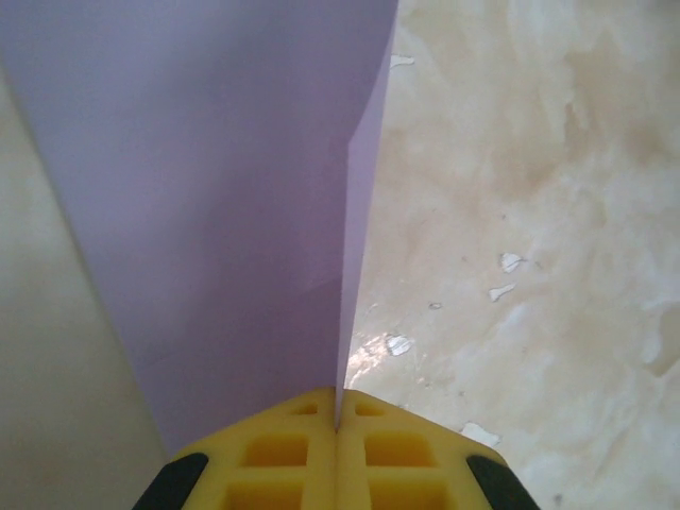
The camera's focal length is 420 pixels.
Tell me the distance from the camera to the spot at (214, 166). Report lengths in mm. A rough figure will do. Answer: 96
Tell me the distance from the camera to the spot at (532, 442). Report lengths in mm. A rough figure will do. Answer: 138
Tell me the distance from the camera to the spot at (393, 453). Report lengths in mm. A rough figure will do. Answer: 73
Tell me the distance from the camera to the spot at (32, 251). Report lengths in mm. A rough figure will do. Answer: 83
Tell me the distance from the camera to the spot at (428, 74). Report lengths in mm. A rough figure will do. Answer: 121
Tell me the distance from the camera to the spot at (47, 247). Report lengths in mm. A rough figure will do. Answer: 84
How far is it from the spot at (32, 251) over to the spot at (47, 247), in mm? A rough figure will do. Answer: 3
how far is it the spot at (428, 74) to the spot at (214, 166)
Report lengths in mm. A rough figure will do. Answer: 68
